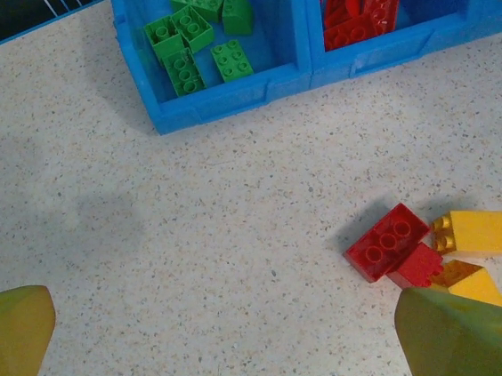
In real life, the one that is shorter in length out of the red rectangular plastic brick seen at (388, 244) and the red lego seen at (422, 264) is the red lego.
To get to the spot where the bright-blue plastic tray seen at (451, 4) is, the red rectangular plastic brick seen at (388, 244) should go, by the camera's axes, 75 mm right, 214 mm up and 32 mm forward.
